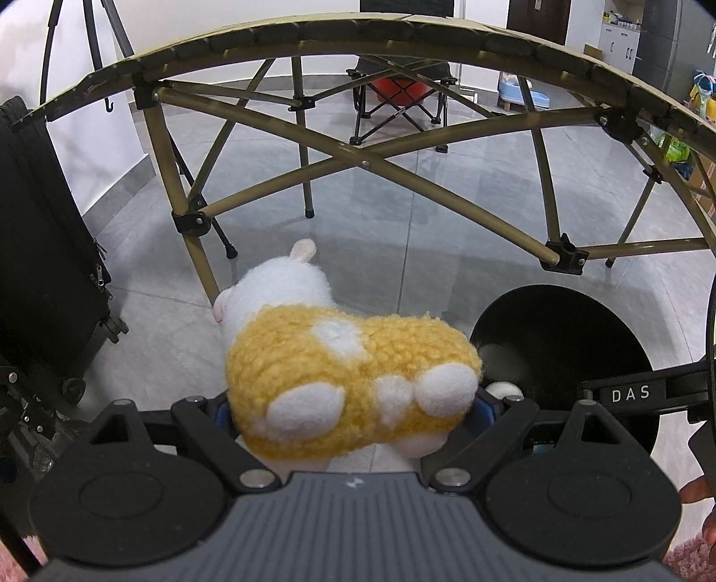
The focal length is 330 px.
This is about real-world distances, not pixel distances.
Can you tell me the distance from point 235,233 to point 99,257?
35.3cm

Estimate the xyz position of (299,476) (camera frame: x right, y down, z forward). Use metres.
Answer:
(-0.012, 0.035, 0.060)

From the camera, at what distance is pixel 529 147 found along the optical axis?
3.852 ft

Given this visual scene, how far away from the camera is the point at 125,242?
78.3cm

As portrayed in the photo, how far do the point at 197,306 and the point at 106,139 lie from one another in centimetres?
71.6

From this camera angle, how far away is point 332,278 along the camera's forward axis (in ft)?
2.24

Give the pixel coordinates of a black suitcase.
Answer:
(45, 251)

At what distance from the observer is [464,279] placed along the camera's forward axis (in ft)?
2.23

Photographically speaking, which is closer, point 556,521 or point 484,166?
point 556,521

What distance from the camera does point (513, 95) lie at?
1432 millimetres

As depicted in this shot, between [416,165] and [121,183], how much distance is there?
1.00 m

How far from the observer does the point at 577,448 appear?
0.202 feet

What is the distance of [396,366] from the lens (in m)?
0.10

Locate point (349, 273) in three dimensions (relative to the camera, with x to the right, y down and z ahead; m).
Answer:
(-0.016, -0.054, 0.690)

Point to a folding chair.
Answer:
(398, 103)

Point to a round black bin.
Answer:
[560, 331]

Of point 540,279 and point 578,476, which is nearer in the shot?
point 578,476

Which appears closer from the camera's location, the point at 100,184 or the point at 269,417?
the point at 269,417

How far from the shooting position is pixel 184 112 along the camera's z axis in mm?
1542

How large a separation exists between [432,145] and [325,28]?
12.7 cm
